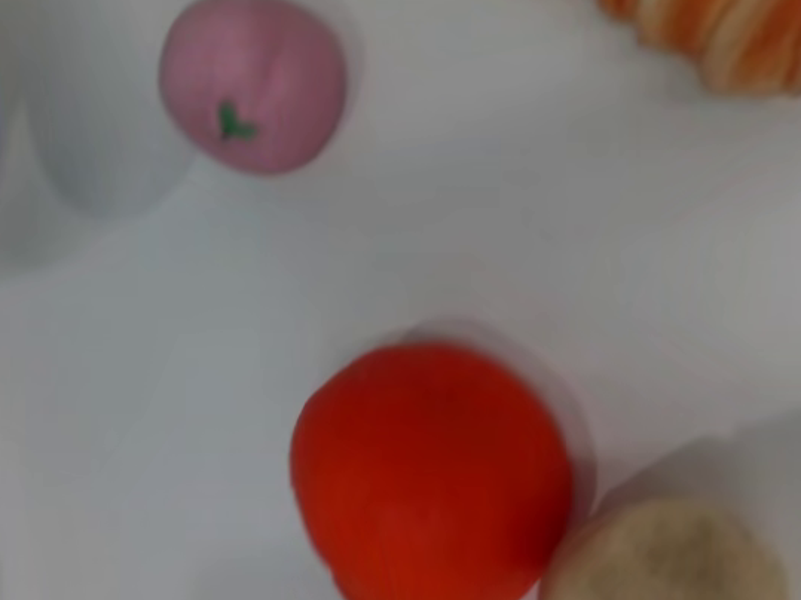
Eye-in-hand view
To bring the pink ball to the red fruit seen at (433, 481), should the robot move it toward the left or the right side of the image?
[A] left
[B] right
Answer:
B
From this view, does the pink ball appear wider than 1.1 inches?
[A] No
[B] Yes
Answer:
B
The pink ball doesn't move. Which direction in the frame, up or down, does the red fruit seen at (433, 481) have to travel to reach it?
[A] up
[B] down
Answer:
A
